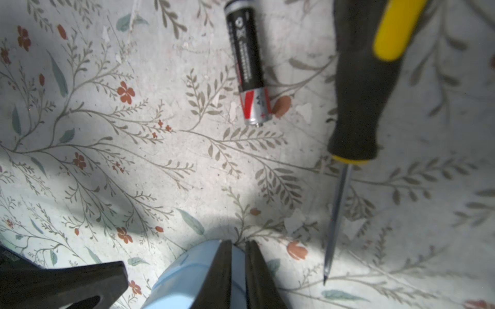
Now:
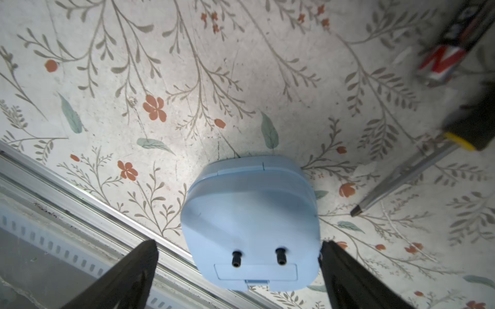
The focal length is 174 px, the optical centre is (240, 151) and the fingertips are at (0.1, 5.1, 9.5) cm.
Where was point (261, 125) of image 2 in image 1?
[182, 218]
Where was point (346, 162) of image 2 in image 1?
[270, 221]
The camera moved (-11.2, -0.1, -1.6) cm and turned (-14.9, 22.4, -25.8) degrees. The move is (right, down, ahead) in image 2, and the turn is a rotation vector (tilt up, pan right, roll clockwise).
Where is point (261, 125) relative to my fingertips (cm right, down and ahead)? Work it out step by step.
Same point in image 1: (182, 218)
Lens distortion: small
Corrected for the turn = (182, 218) rotated by (14.9, -22.4, 25.8) degrees = (77, 126)
Shift in x = 77 − 261 = -184 px
Pixels from centre = 77 − 240 = -163 px
Depth = (focal length × move right − pixels from centre × move ahead) ÷ shift = (174 × (-11.2) − (-163) × (-1.6)) ÷ (-184) = (-1948.8 − 260.8) ÷ (-184) = -2209.6 ÷ (-184) = 12.0 cm
Right of the camera = (x − centre x) × depth ÷ focal length = (261 − 240) × 12.0 ÷ 174 = 1.4 cm
Down from the camera = (y − centre y) × depth ÷ focal length = (125 − 151) × 12.0 ÷ 174 = -1.8 cm
From the fingertips = (right, down, depth) − fingertips = (1.4, -1.8, 12.0) − (0.1, 5.1, 9.5) = (1.3, -6.9, 2.5) cm
Between the fingers? no
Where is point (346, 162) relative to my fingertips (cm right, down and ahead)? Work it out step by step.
Same point in image 1: (270, 221)
Lens distortion: small
Corrected for the turn = (270, 221) rotated by (14.9, -22.4, 25.8) degrees = (180, 166)
Shift in x = 180 − 346 = -166 px
Pixels from centre = 180 − 240 = -60 px
Depth = (focal length × move right − pixels from centre × move ahead) ÷ shift = (174 × (-11.2) − (-60) × (-1.6)) ÷ (-166) = (-1948.8 − 96) ÷ (-166) = -2044.8 ÷ (-166) = 12.3 cm
Right of the camera = (x − centre x) × depth ÷ focal length = (346 − 240) × 12.3 ÷ 174 = 7.5 cm
Down from the camera = (y − centre y) × depth ÷ focal length = (162 − 151) × 12.3 ÷ 174 = 0.8 cm
From the fingertips = (right, down, depth) − fingertips = (7.5, 0.8, 12.3) − (0.1, 5.1, 9.5) = (7.4, -4.3, 2.8) cm
Between the fingers? no
